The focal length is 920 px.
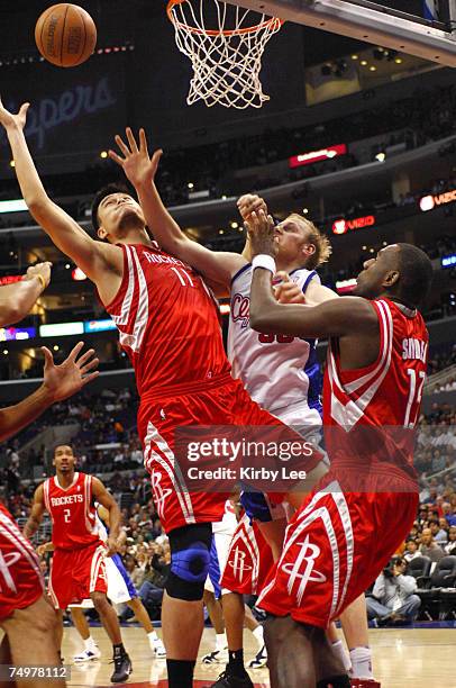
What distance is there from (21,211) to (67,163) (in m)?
2.91

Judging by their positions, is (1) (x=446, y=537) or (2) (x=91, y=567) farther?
(1) (x=446, y=537)

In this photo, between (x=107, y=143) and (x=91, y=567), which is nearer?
(x=91, y=567)

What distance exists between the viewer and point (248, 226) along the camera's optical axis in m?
4.11

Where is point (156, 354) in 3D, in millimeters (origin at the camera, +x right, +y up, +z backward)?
(-341, -51, -4418)

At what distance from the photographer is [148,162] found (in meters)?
4.80

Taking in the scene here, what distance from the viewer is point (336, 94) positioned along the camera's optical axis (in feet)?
122

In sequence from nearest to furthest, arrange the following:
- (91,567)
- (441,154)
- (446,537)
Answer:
1. (91,567)
2. (446,537)
3. (441,154)

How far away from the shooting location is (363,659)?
4.40m

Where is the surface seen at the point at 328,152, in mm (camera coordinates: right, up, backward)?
(3745, 7135, -34438)

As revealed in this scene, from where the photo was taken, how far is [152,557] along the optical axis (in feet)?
49.4

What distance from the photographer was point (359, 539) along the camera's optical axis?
3.36 m

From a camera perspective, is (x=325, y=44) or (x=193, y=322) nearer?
(x=193, y=322)

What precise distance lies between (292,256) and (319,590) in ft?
7.66

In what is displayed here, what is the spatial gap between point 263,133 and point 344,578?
34.4 m

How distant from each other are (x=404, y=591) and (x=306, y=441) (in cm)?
795

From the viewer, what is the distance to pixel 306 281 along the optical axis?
497 centimetres

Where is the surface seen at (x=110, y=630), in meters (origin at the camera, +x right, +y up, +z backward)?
(-1.07, -2.61, -8.45)

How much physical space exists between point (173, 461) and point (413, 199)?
28334 millimetres

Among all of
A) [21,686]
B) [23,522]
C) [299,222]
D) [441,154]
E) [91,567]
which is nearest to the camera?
[21,686]

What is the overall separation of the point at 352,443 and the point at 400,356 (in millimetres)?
384

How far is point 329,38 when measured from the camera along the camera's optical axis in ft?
121

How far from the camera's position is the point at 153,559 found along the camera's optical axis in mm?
14609
